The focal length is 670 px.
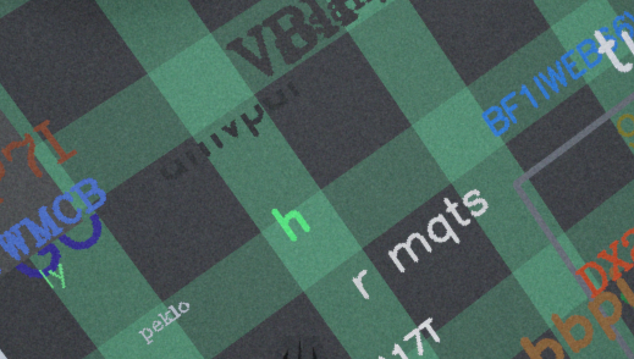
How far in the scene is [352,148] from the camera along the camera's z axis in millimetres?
188

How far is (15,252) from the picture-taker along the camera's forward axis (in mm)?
176

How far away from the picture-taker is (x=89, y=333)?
178mm

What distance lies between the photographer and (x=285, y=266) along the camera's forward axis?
0.184 m

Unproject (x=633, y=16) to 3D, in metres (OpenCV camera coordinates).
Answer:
(0.096, -0.050, 0.199)

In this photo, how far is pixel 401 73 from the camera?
0.624 feet

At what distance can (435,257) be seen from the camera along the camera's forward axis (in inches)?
7.45

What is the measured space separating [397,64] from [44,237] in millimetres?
106

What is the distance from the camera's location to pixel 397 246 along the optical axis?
0.617 feet

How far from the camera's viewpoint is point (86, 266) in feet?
0.585

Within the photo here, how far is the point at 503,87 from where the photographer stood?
0.194 meters

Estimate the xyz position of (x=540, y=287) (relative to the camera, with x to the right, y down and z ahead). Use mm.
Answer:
(66, 32, 192)

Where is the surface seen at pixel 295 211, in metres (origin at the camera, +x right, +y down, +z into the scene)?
(-0.006, 0.009, 0.185)
